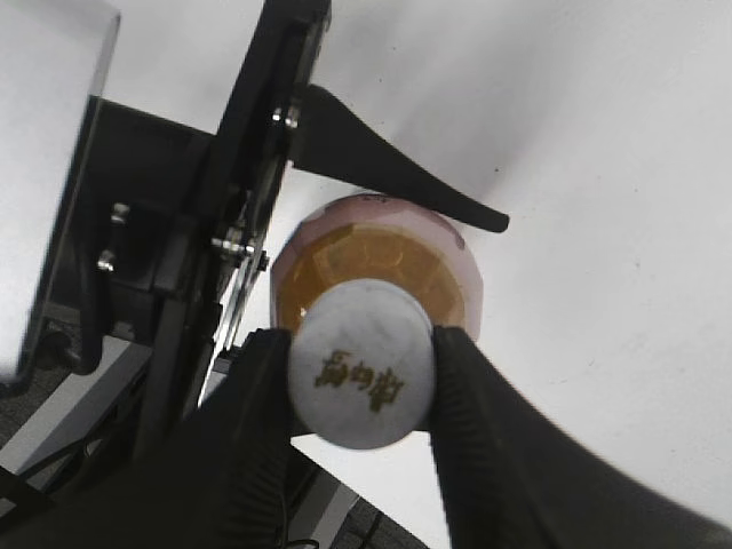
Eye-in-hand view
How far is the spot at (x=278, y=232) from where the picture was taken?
12.8 inches
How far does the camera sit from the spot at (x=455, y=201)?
6.7 inches
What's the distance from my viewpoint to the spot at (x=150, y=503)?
2.5 inches
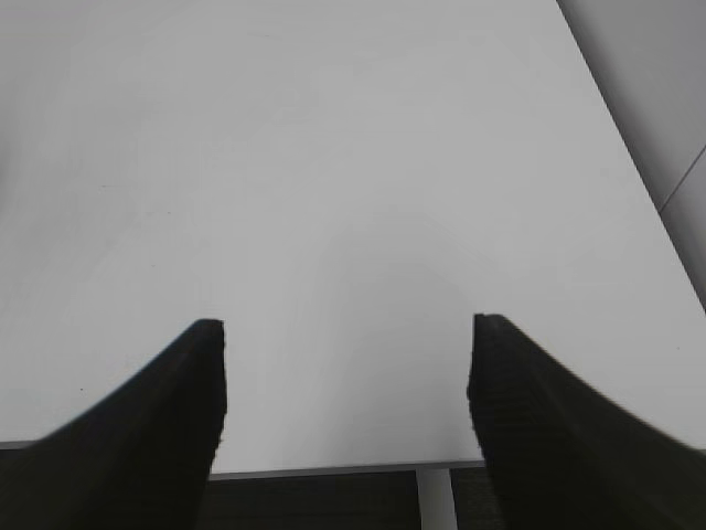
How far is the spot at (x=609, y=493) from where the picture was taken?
2.5 inches
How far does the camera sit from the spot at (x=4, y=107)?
19.8 inches
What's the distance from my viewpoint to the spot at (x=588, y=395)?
3.4 inches
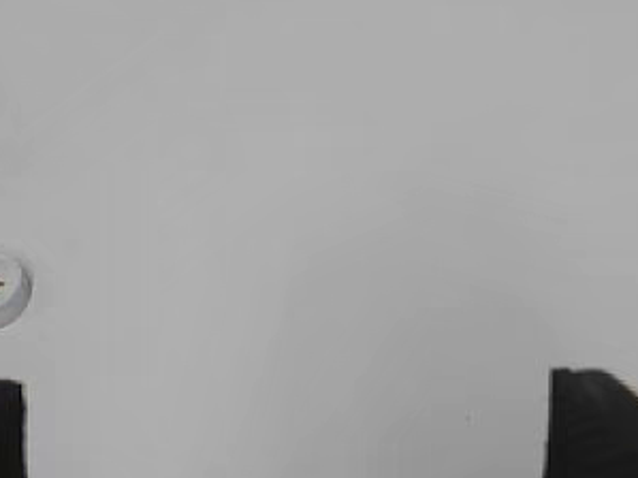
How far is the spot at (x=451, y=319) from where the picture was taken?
15.4 inches
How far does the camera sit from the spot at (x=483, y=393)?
14.7 inches
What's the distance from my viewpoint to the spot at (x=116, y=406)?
14.7 inches
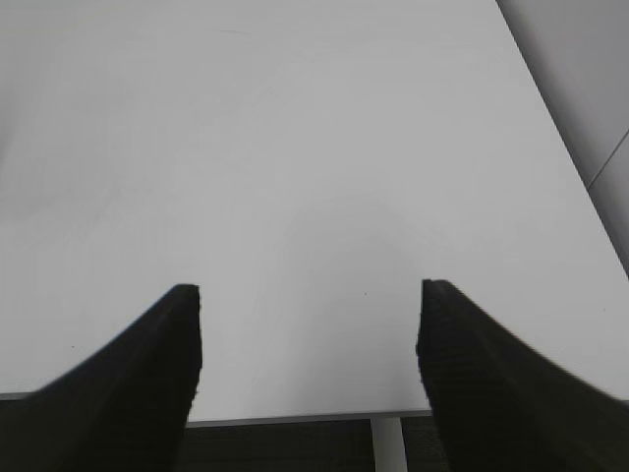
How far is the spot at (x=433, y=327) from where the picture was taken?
4.3 inches
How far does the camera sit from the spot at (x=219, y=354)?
13.4 inches
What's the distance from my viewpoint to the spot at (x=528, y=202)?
16.2 inches
